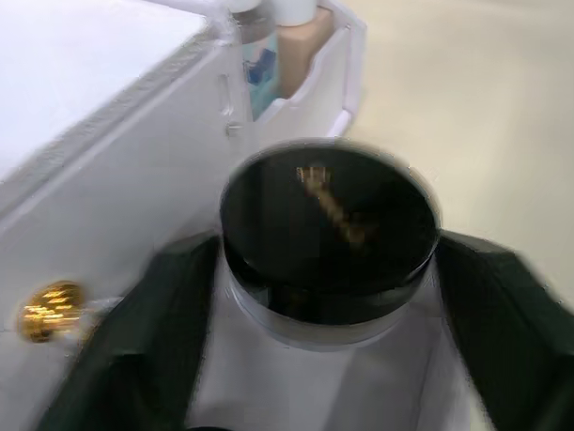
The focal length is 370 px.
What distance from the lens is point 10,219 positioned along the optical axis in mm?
64

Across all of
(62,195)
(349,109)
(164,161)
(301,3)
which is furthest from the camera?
(349,109)

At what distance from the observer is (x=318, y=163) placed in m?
0.093

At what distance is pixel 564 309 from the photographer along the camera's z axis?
6.2 cm

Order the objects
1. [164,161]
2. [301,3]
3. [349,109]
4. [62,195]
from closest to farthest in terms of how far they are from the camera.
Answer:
[62,195] < [164,161] < [301,3] < [349,109]

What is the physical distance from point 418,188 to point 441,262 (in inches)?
0.75

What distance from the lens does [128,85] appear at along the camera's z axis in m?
0.080

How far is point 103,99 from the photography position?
77 millimetres

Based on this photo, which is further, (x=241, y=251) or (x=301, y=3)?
(x=301, y=3)

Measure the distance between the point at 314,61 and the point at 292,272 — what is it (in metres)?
0.143

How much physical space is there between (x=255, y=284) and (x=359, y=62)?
0.570ft

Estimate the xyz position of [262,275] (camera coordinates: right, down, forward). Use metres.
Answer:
(-0.005, 0.012, 0.072)

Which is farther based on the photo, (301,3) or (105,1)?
(301,3)

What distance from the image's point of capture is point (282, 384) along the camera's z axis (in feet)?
0.444

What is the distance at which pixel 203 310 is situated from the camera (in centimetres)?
8.5

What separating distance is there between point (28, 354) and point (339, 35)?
188mm

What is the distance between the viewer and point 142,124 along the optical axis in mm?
82

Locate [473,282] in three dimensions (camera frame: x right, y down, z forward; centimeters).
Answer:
(3.9, 1.4, 7.7)

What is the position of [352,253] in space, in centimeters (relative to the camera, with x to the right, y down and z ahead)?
(1.4, 0.8, 7.6)

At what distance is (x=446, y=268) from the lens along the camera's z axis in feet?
0.289

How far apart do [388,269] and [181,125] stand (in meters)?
0.061

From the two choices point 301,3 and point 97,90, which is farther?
point 301,3

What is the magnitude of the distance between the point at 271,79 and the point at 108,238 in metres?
0.113
